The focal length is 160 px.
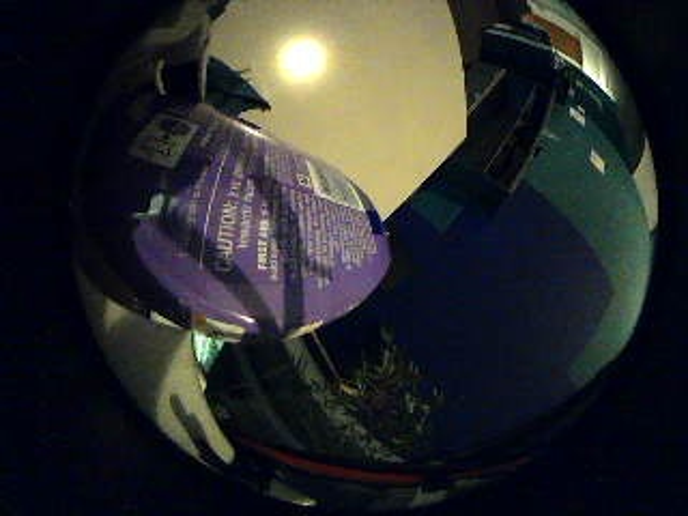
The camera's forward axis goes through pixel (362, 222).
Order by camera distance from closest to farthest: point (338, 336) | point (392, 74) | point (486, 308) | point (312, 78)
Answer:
point (312, 78), point (392, 74), point (486, 308), point (338, 336)

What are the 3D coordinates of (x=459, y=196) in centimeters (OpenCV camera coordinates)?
(87.4, -18.9, 137.4)

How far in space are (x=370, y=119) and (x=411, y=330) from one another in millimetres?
1790

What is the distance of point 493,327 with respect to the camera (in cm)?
94.5

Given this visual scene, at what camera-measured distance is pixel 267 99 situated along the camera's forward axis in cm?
19.2

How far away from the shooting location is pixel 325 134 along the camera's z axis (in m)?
0.29

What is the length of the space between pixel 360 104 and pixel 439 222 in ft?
4.60

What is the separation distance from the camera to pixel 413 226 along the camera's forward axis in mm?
1654

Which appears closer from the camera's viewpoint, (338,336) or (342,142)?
(342,142)

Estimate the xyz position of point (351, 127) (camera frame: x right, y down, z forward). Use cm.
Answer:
(-3.0, -18.9, 31.4)

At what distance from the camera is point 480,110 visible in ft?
3.63

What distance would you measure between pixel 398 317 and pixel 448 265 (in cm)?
75.7

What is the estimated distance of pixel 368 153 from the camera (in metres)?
0.38

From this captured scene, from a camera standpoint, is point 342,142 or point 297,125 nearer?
point 297,125

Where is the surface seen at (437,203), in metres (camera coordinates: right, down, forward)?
(0.709, -0.136, 1.509)

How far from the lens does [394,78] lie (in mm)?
286

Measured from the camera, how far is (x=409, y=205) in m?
1.74

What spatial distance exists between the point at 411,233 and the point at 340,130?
1.50 metres

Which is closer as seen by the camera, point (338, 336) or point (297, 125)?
point (297, 125)

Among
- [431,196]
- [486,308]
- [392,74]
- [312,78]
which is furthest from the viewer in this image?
[431,196]

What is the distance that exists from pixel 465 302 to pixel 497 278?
347 millimetres

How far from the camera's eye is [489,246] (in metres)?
1.13

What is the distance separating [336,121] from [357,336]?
217.4 centimetres
